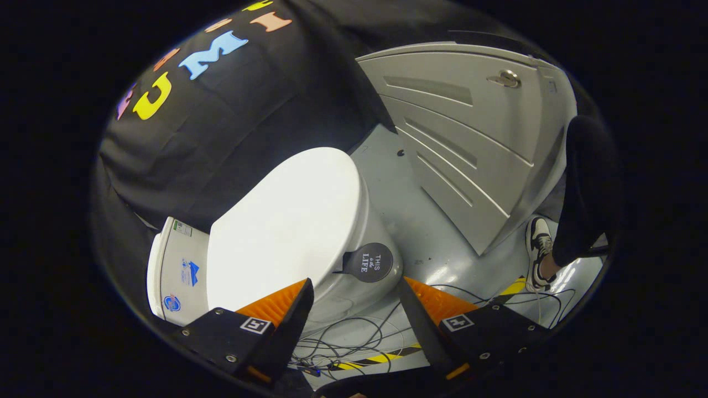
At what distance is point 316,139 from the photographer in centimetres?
96.9

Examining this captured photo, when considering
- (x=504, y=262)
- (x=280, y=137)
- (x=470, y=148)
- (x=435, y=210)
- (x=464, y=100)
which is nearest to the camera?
(x=464, y=100)

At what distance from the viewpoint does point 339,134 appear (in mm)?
1039

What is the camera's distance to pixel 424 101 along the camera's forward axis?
0.21 metres

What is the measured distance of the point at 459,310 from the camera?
0.264 ft

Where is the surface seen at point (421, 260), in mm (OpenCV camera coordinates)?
(188, 185, 501)

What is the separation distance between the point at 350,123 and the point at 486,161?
103.0cm

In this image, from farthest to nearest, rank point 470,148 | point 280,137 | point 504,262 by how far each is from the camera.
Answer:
point 280,137 > point 504,262 > point 470,148

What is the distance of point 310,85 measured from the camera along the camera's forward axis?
736 millimetres

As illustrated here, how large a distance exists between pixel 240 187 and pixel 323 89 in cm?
77.5

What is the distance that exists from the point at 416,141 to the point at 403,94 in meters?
0.13

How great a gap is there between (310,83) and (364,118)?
0.46 meters

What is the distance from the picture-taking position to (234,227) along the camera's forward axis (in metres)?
0.30

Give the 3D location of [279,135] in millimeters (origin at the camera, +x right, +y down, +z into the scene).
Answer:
(-425, -430, 828)

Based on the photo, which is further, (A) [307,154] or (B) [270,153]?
(B) [270,153]

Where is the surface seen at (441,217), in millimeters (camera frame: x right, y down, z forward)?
(260, 40, 531)

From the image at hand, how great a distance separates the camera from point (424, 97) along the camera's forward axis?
204 mm

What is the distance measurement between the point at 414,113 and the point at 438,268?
461 millimetres

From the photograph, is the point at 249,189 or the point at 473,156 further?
the point at 249,189

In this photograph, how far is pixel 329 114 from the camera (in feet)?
3.00

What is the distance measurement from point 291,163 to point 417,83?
0.27 meters

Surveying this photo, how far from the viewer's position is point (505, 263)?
1.194 ft

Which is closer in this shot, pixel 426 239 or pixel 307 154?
pixel 307 154
